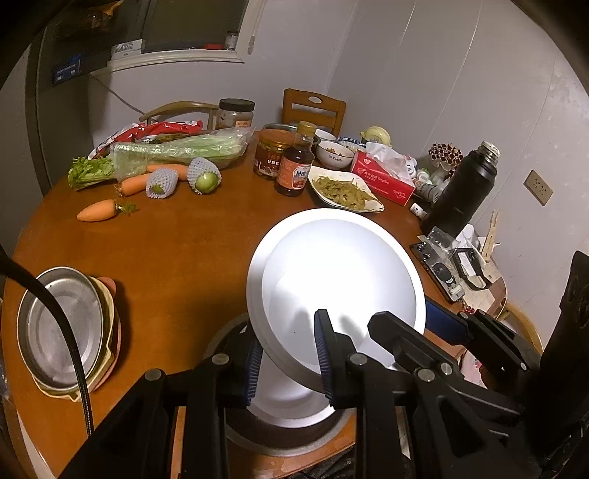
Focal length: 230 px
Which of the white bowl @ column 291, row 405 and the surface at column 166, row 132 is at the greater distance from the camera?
For the white bowl @ column 291, row 405 versus the surface at column 166, row 132, the deeper object is the surface at column 166, row 132.
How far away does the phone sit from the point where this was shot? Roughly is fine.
The camera sees the phone at a depth of 40 cm.
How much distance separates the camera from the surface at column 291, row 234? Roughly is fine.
Looking through the camera, the surface at column 291, row 234 is about 13 cm away.
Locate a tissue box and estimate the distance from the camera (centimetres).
column 383, row 177, 53 cm
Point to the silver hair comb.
I don't see a silver hair comb.
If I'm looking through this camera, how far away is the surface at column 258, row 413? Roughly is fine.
Looking through the camera, the surface at column 258, row 413 is about 15 cm away.
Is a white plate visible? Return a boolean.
true
